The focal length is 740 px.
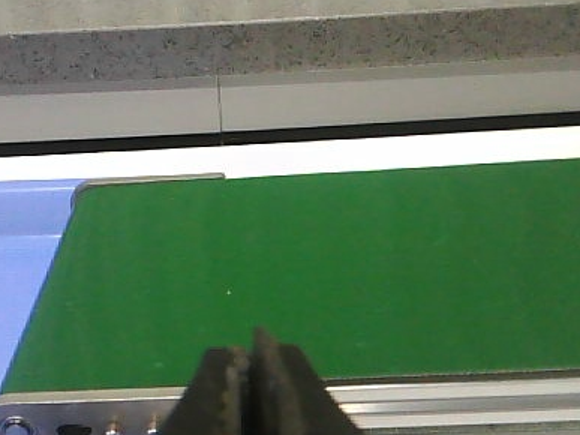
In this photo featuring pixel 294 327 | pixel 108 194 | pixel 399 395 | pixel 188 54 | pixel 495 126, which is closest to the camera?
pixel 399 395

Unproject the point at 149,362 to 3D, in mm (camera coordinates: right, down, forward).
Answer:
(-51, 52, 264)

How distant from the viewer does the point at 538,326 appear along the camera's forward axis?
0.903 ft

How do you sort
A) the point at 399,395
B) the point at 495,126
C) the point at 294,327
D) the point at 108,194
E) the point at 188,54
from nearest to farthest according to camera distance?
the point at 399,395
the point at 294,327
the point at 108,194
the point at 188,54
the point at 495,126

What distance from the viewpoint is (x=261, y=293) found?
0.976ft

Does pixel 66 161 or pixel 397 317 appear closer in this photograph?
pixel 397 317

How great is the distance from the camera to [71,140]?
562 millimetres

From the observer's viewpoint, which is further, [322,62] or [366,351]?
[322,62]

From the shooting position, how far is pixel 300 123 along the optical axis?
0.565 meters

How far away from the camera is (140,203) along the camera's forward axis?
35.9 cm

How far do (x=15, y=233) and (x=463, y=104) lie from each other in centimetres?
33.4

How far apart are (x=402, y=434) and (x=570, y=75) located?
378 millimetres

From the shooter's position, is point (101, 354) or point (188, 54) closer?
point (101, 354)

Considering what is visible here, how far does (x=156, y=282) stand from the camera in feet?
1.001

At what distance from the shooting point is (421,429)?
26.1 cm

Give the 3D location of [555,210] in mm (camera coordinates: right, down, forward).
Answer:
(118, -3, 341)

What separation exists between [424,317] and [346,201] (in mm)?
89

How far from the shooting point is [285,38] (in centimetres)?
52.2

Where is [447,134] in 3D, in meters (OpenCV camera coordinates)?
(0.119, -0.063, 0.569)

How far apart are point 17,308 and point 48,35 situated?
0.211 metres

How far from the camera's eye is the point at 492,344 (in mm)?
267

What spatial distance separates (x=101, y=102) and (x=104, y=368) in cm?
32.4

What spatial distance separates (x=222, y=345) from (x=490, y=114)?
14.52 inches
